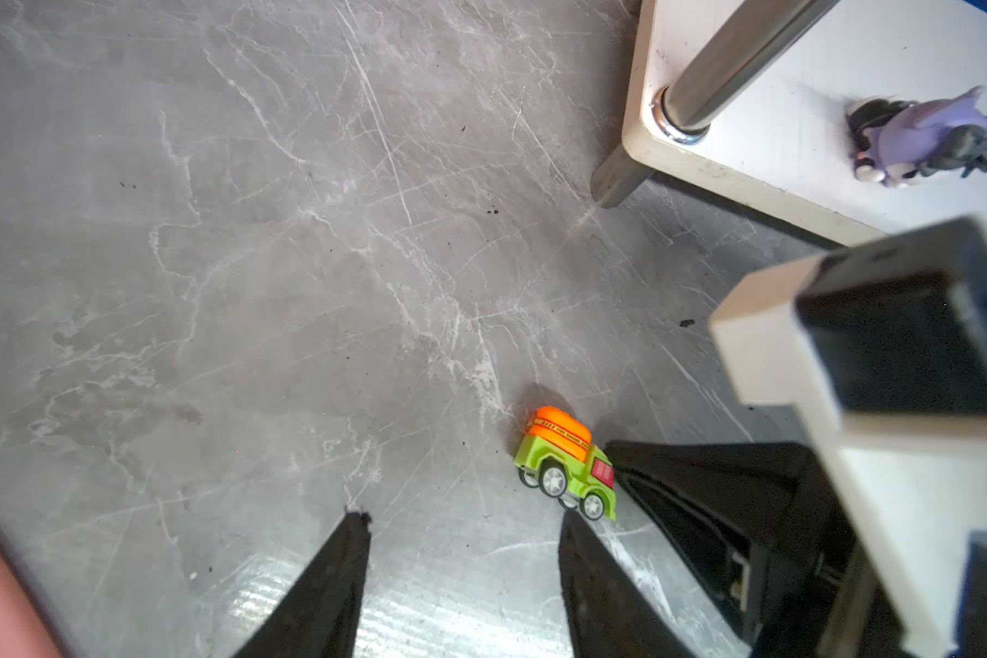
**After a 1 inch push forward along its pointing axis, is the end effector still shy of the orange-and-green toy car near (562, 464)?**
yes

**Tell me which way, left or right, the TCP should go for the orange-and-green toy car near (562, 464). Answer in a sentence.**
Relative to the gripper, the orange-and-green toy car near (562, 464) is on the right.

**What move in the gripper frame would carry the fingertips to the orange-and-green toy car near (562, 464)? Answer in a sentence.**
Measured from the fingertips in the gripper frame, the orange-and-green toy car near (562, 464) lies 4.7 cm right, 4.4 cm down and 6.3 cm forward.

